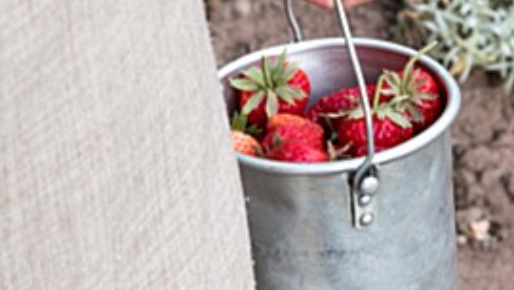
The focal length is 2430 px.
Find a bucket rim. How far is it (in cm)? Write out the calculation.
Location: (351, 163)
Edges: (221, 81), (459, 107)
Size in the image = sqrt((459 - 221)^2 + (107 - 81)^2) = 239 px
Actual size ≈ 12.9 cm
Distance = focal length * actual size / size in the image = 2430 * 12.9 / 239 = 131.2 cm
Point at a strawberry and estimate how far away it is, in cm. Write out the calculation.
Location: (273, 90)
Edges: (240, 100), (307, 77)
Size in the image = sqrt((307 - 240)^2 + (100 - 77)^2) = 71 px
Actual size ≈ 3.9 cm
Distance = focal length * actual size / size in the image = 2430 * 3.9 / 71 = 133.5 cm
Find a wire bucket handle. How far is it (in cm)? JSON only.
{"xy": [368, 166], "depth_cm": 126.9}
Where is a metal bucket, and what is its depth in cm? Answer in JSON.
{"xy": [355, 233], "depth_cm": 131.0}
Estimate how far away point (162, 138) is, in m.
1.043
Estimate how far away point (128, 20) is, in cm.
101.9
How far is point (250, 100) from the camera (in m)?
1.346
